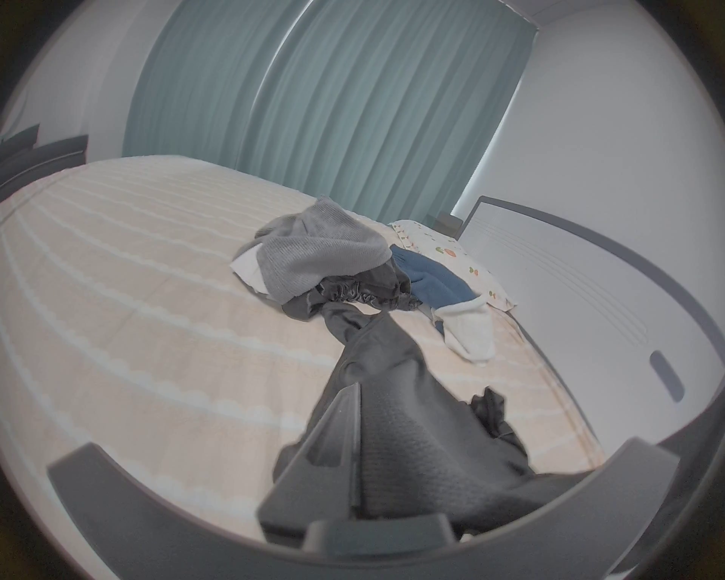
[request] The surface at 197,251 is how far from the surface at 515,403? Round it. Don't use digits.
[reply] sixty-three centimetres
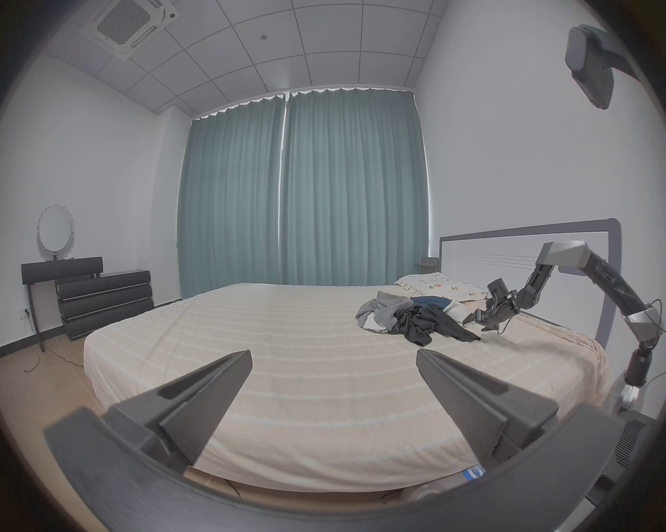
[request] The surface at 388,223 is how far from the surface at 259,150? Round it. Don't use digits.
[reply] one hundred eighty-one centimetres
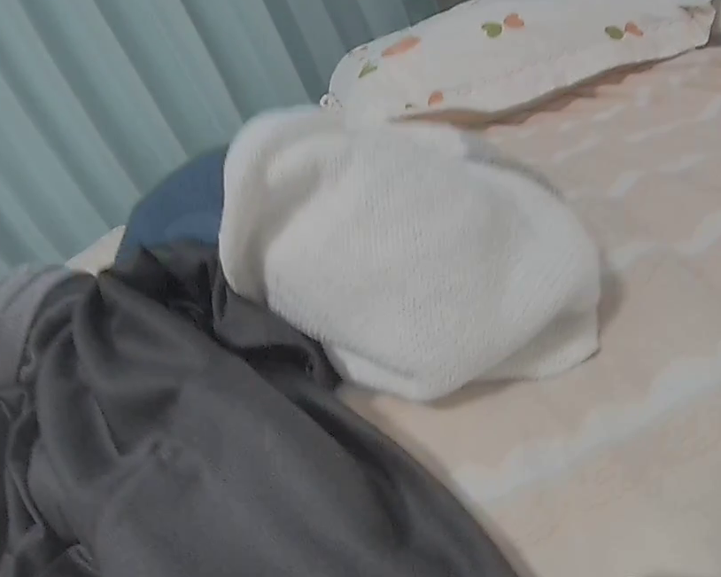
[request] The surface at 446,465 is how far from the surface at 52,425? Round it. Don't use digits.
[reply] sixteen centimetres
